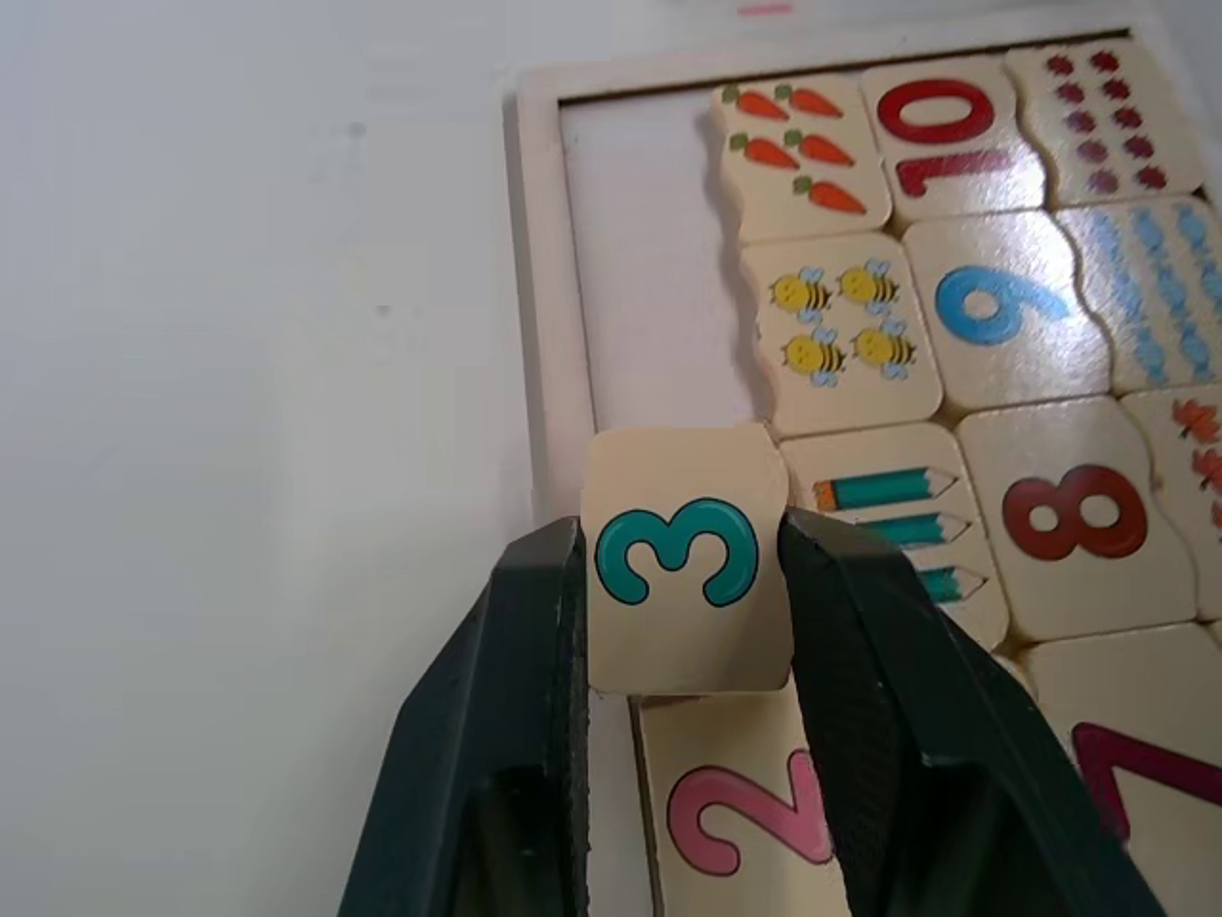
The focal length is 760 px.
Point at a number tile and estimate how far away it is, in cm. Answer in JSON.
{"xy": [1093, 562], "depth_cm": 11.1}
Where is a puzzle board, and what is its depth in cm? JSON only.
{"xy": [1096, 469], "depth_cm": 11.5}
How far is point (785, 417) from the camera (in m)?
0.121
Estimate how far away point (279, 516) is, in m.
0.122
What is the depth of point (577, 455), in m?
0.122
